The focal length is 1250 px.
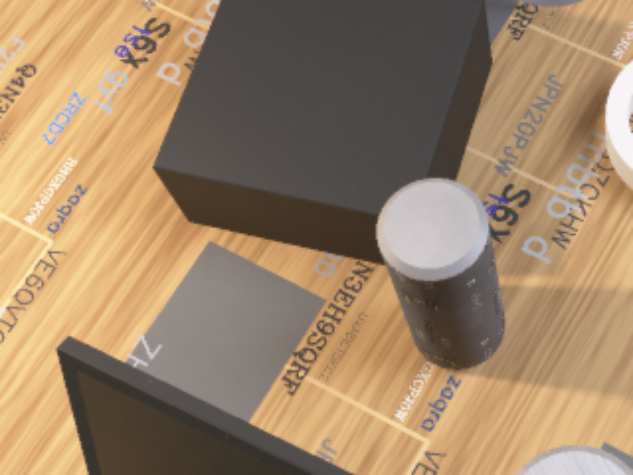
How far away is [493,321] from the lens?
65.3cm

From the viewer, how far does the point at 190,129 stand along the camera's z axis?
710 mm

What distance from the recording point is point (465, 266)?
22.63 inches

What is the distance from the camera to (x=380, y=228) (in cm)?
59.0
